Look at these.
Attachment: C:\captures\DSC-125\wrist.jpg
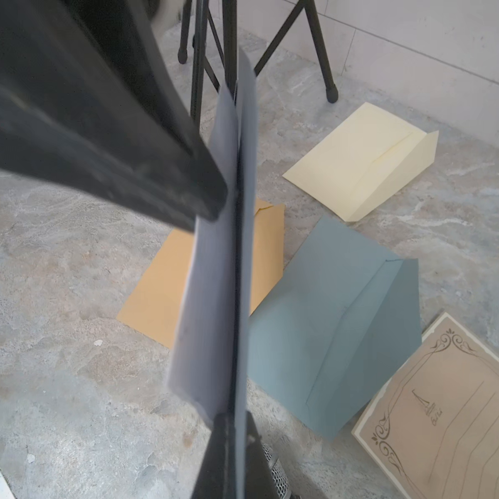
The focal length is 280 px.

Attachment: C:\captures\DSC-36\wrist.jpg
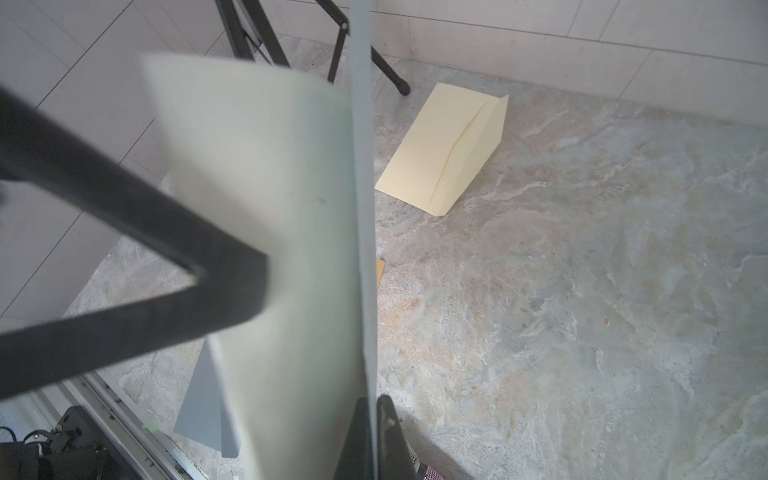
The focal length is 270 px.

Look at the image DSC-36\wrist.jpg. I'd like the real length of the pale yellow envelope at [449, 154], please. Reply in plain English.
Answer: The estimated length of the pale yellow envelope at [449, 154] is 222 millimetres.
